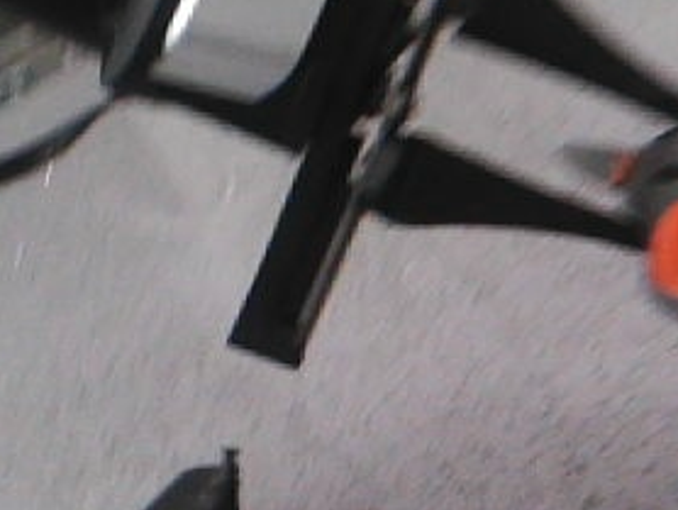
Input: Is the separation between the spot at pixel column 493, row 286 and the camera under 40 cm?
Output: No.
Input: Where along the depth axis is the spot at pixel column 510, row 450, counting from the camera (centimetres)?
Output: It's roughly 49.6 cm from the lens.
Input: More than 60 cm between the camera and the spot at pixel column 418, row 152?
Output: No.
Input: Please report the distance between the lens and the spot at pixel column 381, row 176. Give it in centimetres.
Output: Close to 28.9 cm.
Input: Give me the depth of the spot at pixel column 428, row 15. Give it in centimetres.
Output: Roughly 27.3 cm.
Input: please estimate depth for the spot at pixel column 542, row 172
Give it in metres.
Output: Close to 0.665 m.
